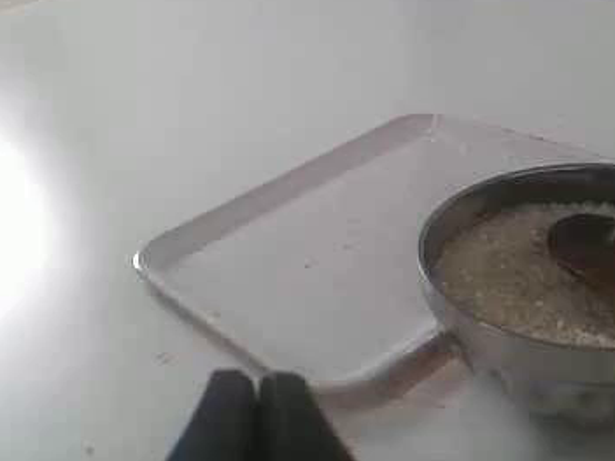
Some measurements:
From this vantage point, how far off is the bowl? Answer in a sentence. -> The bowl lies at roughly 321 mm from the camera.
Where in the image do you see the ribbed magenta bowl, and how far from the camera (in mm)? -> This image doesn't seem to have a ribbed magenta bowl in it.
